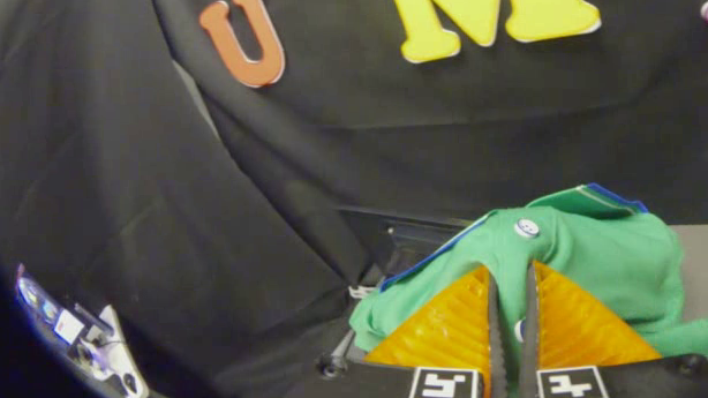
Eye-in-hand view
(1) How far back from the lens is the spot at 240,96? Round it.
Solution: Approx. 1.11 metres
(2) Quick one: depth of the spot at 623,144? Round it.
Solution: Approx. 0.55 metres
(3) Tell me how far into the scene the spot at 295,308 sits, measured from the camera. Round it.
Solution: Approx. 1.55 metres
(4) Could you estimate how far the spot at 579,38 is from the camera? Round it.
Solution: Approx. 0.45 metres
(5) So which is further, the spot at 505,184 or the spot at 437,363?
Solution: The spot at 505,184
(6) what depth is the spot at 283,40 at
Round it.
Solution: Approx. 0.84 metres
